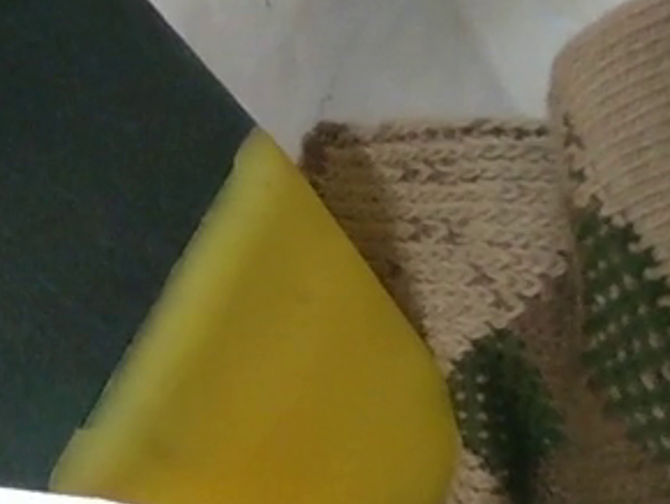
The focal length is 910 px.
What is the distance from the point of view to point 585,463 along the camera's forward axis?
80 mm

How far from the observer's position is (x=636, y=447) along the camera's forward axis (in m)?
0.07

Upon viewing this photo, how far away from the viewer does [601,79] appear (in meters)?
0.08

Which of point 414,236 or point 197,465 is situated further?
point 414,236

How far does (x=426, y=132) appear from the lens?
10.0 centimetres

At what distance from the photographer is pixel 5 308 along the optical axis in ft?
0.24

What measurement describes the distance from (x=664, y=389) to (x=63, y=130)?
0.05 m

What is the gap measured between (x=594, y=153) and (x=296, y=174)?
0.99 inches

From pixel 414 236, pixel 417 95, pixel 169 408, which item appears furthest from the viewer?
pixel 417 95

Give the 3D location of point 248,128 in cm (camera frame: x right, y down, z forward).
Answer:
(-0.7, -1.0, 8.0)

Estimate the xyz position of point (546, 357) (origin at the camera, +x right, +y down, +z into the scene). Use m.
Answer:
(0.020, 0.010, 0.087)

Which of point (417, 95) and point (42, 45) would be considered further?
point (417, 95)

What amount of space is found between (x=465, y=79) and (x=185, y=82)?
5.9cm

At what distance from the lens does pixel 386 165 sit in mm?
101

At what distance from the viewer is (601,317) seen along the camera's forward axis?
3.04 inches

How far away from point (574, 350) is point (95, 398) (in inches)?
1.70

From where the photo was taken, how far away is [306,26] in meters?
0.17

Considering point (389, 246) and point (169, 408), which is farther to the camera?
point (389, 246)

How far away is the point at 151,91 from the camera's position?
79 millimetres

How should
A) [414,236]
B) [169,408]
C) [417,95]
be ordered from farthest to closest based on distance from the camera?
1. [417,95]
2. [414,236]
3. [169,408]

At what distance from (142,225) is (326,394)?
0.073 feet

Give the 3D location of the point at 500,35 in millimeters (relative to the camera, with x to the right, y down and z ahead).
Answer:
(22, -28, 126)

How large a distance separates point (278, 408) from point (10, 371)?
23mm
